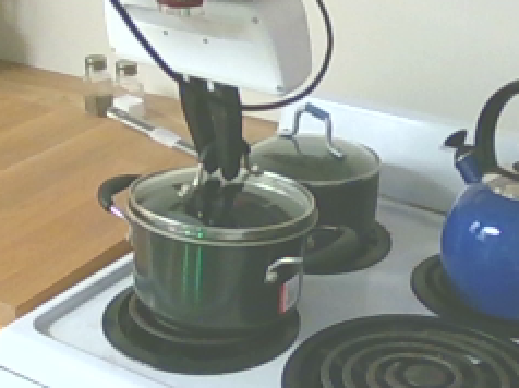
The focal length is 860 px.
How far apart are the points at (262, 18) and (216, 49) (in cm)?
6.6
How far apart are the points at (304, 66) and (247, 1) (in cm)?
6.8
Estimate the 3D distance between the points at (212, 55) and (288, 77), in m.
0.073
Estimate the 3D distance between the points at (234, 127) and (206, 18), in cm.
10.6
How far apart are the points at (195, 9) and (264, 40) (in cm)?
7.4
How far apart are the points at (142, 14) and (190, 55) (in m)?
0.059
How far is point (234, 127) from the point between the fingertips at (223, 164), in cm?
4.3
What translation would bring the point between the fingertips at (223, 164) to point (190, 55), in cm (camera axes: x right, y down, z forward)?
-2.5, -7.9, -7.5
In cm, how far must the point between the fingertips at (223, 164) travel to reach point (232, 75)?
11.3
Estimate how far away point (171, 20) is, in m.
0.692
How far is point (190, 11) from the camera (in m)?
0.672
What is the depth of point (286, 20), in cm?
62.6
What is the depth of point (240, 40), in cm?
64.8
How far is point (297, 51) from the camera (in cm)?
64.0
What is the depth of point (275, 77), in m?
0.641
